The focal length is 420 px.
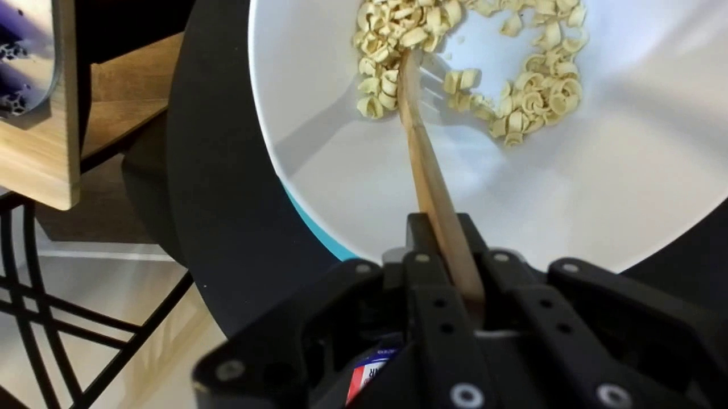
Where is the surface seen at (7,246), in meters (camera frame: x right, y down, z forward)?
(-0.677, 0.078, 0.788)

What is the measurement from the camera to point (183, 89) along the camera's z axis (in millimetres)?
444

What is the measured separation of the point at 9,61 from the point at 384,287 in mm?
523

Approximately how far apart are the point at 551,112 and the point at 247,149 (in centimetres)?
32.0

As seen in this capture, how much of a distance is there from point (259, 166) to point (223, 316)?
289mm

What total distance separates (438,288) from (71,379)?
1.090 m

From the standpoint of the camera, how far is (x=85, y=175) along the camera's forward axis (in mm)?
1626

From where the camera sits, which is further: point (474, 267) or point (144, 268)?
point (144, 268)

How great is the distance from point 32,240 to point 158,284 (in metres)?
0.790

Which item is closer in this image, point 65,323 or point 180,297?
point 65,323

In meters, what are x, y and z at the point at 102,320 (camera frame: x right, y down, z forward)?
(-0.608, 0.264, 0.961)

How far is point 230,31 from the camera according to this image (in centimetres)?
39.9

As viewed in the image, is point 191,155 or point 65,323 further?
point 65,323

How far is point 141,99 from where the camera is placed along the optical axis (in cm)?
137.3

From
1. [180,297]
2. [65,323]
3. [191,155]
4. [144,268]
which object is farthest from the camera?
[144,268]

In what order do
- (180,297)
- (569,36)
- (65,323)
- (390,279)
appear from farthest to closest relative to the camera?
(180,297) > (65,323) > (569,36) > (390,279)

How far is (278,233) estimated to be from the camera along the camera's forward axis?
1.739ft

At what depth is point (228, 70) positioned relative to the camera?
0.421m

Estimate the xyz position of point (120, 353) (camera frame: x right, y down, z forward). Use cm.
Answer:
(-56.7, 34.2, 96.3)

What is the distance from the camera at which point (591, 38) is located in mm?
262

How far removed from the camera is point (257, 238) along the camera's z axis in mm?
542

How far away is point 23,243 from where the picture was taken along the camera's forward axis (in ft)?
2.907

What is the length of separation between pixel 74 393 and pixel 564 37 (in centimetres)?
111.7
